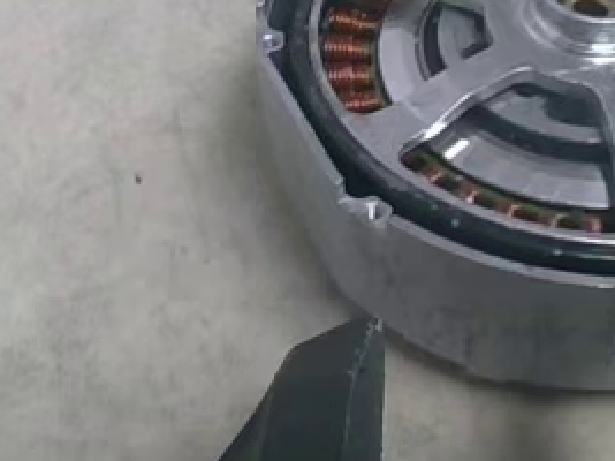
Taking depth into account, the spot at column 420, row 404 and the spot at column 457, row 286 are 16 mm apart.
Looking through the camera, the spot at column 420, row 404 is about 113 mm away.
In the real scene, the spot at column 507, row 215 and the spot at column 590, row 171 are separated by 14 mm, point to point.
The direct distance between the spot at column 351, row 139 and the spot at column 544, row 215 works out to 30 mm.
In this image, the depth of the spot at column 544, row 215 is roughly 119 mm.
